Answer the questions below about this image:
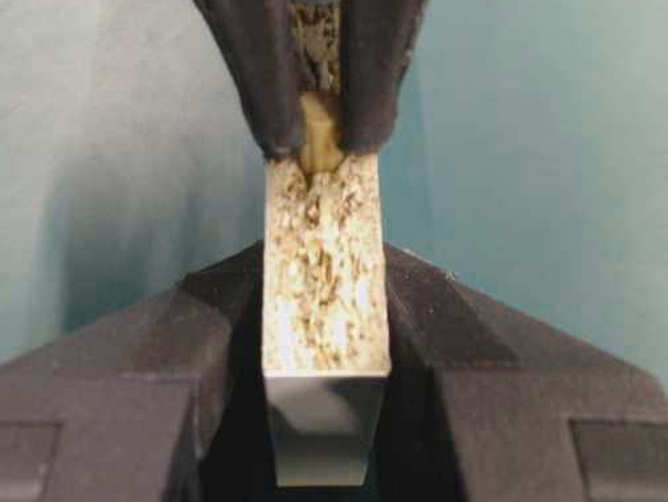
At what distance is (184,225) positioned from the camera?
6.42 inches

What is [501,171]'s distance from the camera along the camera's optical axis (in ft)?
0.62

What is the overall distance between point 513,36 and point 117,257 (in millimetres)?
112

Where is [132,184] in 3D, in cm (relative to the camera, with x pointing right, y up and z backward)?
(-4.0, 1.3, -16.7)

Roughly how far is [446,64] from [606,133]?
40 mm

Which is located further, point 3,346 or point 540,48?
point 540,48

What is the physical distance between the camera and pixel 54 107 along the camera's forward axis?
0.17m

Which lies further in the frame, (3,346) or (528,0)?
(528,0)

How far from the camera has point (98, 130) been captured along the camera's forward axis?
0.17 metres

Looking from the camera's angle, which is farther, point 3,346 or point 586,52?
point 586,52

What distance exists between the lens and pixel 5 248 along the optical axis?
0.16 meters

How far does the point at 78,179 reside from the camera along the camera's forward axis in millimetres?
167

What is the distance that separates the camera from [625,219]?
18.7 cm

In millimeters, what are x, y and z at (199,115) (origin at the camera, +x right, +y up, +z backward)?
(-29, 29, -177)

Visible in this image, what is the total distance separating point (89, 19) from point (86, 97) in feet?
0.07

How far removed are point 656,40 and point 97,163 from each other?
140 millimetres

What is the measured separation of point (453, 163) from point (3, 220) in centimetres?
9.6

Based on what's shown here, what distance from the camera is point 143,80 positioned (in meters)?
0.18

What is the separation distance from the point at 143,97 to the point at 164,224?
33mm

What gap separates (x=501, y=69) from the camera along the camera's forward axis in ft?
0.66

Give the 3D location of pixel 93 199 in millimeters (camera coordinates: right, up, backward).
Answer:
(-48, 10, -165)
